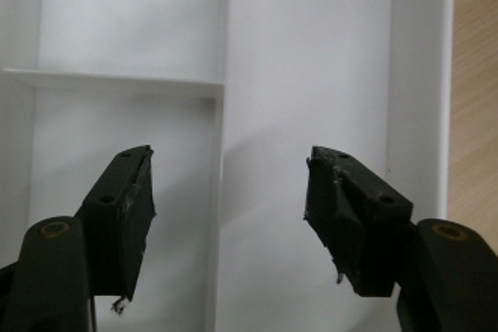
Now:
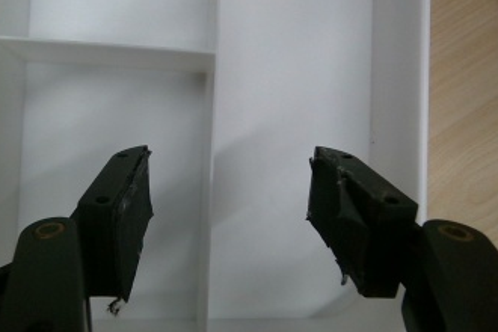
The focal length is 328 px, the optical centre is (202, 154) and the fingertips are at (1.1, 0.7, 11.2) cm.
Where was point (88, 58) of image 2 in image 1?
[96, 85]
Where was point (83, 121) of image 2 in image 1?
[91, 143]
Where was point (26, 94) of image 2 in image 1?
[35, 119]
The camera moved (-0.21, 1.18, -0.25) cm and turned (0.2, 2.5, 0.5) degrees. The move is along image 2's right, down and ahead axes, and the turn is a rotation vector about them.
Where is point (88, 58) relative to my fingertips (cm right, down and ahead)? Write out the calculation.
Same point in image 1: (96, 85)
Lens distortion: small
Without the rotation = (96, 85) rotated by (-0.2, -2.5, -0.5) degrees = (79, 86)
Shift in y = 86 - 58 = 28 px
Pixels from centre = 86 - 154 = -68 px
Depth = (focal length * move down - pixels from centre * move ahead) / shift = (328 * 1.18 - (-68) * (-0.25)) / 28 = (387.04 - 17) / 28 = 370.04 / 28 = 13.2 cm
Right of the camera = (x - centre x) * depth / focal length = (88 - 202) * 13.2 / 328 = -4.6 cm
Down from the camera = (y - centre y) * depth / focal length = (58 - 154) * 13.2 / 328 = -3.9 cm
From the fingertips = (right, down, depth) - fingertips = (-4.6, -3.9, 13.2) - (1.1, 0.7, 11.2) = (-5.7, -4.6, 2.0) cm
Is that point where the fingertips would close? no
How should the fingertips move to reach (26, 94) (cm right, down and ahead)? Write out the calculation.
Same point in image 1: (35, 119)
Lens distortion: small
Without the rotation = (35, 119) rotated by (-0.2, -2.5, -0.5) degrees = (16, 121)
Shift in y = 121 - 94 = 27 px
Pixels from centre = 121 - 154 = -33 px
Depth = (focal length * move down - pixels from centre * move ahead) / shift = (328 * 1.18 - (-33) * (-0.25)) / 27 = (387.04 - 8.25) / 27 = 378.79 / 27 = 14.0 cm
Right of the camera = (x - centre x) * depth / focal length = (26 - 202) * 14.0 / 328 = -7.5 cm
Down from the camera = (y - centre y) * depth / focal length = (94 - 154) * 14.0 / 328 = -2.6 cm
From the fingertips = (right, down, depth) - fingertips = (-7.5, -2.6, 14.0) - (1.1, 0.7, 11.2) = (-8.6, -3.3, 2.8) cm
Is that point where the fingertips would close? no
